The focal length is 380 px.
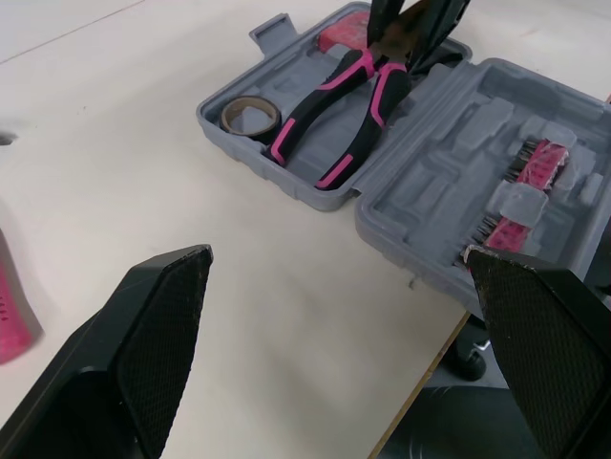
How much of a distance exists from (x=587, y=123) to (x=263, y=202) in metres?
0.24

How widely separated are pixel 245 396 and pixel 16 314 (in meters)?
0.12

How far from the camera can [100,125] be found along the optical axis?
0.27 m

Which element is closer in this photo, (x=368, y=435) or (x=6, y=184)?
(x=368, y=435)

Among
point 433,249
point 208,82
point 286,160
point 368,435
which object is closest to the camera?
point 368,435

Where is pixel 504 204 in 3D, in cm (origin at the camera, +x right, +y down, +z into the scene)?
(11.7, -1.5, 21.9)

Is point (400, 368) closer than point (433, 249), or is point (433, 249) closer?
point (400, 368)

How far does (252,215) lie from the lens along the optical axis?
22.6 cm

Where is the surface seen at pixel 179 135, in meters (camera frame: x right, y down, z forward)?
(-0.088, -0.065, 0.261)

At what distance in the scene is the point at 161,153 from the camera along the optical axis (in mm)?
252

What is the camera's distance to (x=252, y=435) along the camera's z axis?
0.16 m

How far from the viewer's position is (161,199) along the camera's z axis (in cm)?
23.1

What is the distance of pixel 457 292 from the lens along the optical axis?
188 mm

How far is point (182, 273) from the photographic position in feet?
0.27

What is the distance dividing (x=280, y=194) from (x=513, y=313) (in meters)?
0.17

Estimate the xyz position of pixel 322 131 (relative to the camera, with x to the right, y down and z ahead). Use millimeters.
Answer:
(11, -67, 260)

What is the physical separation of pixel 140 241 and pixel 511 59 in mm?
334

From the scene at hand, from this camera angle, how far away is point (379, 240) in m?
0.20

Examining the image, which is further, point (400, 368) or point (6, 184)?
point (6, 184)

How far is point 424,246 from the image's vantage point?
0.696 ft

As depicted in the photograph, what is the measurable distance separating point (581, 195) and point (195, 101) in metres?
0.27

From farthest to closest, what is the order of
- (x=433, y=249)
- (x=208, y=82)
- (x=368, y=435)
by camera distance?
(x=208, y=82) > (x=433, y=249) > (x=368, y=435)

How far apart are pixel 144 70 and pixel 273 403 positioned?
271 millimetres
